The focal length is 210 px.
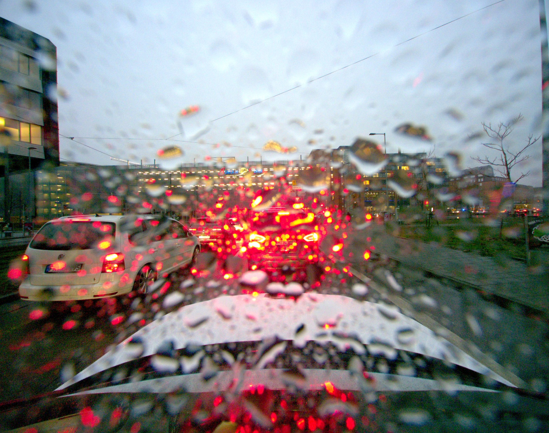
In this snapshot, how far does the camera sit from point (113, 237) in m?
3.52

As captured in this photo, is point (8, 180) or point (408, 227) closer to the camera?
point (408, 227)

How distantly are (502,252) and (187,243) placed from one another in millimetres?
9604

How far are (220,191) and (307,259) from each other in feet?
75.2

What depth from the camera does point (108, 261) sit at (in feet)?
11.2

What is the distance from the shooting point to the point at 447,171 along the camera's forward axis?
13.9 meters

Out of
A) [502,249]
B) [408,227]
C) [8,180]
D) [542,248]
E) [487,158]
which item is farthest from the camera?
[8,180]

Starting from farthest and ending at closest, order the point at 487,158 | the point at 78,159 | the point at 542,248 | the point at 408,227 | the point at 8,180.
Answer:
the point at 8,180 > the point at 408,227 > the point at 487,158 > the point at 542,248 > the point at 78,159

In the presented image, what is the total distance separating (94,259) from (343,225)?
887 inches

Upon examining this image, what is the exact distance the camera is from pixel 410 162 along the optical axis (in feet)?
50.9

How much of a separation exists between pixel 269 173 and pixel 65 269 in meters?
24.6

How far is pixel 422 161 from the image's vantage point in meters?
14.7

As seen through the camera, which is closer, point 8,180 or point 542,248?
point 542,248

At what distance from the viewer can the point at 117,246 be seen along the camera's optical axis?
350 cm

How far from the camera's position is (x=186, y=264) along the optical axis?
6.02 metres

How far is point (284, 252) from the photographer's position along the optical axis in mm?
4736

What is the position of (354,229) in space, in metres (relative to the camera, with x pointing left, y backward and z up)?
(-6.25, -16.75, -1.18)

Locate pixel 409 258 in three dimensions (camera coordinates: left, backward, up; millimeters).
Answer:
(-4201, -6563, -1361)

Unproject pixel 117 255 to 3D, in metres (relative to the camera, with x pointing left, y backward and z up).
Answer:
(2.74, -3.51, -0.68)

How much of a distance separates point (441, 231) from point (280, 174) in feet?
60.5

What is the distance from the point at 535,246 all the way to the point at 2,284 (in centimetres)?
1238

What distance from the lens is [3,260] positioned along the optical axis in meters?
7.71

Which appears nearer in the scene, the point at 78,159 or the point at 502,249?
the point at 78,159
